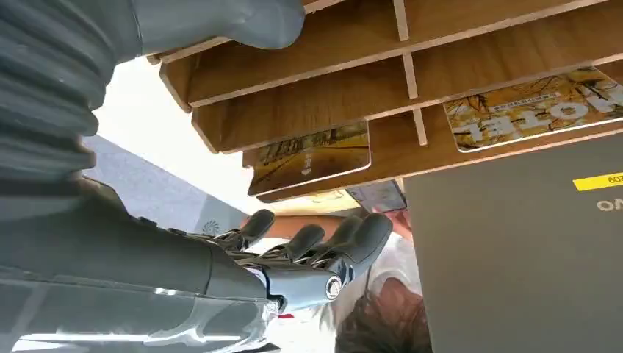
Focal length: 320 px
Q1. From the camera's point of view, which is nearer: the spot at (305, 126) or the spot at (132, 187)?
A1. the spot at (305, 126)

Q2. Is the spot at (400, 49) less than 8.8 in from the camera? (yes/no)
A2. yes

Q3. Compared with the spot at (215, 175), is the spot at (467, 130) farther from the camera? (yes/no)
A3. no

Q4. Would the spot at (426, 121) be farther from the viewpoint than the spot at (213, 227)? (yes/no)
A4. no

